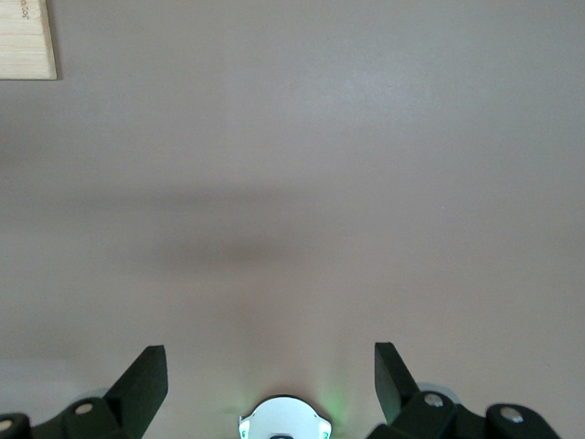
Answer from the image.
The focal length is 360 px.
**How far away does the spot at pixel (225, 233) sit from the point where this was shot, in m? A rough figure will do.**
About 0.63 meters

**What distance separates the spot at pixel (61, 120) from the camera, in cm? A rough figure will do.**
About 59 centimeters

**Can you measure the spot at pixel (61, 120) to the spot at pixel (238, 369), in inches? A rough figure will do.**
About 22 inches

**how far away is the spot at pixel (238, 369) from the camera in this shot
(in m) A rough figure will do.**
About 0.70 meters

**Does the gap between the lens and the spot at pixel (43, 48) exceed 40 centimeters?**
Yes

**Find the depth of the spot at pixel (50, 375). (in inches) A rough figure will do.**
About 28 inches

